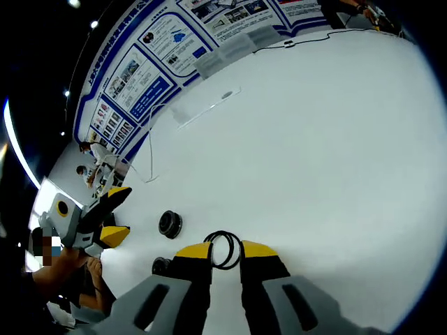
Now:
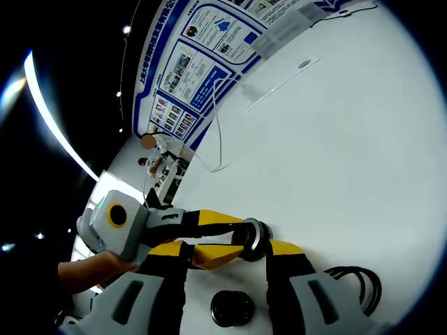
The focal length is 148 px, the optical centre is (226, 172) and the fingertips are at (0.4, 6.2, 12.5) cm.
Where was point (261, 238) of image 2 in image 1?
[173, 223]
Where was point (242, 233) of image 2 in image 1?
[164, 220]
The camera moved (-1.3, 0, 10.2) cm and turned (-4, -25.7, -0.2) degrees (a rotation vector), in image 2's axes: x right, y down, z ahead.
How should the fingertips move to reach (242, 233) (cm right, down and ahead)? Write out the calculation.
In image 1: (164, 220)
Lens distortion: too large to triangulate
Depth by eye ≈ 13.3 cm
Right of the camera ≈ 1.6 cm
Down from the camera ≈ 5.8 cm
From the fingertips = (right, down, depth) − fingertips = (1.6, 5.8, 13.3) − (0.4, 6.2, 12.5) = (1.2, -0.4, 0.8) cm
Between the fingers? maybe
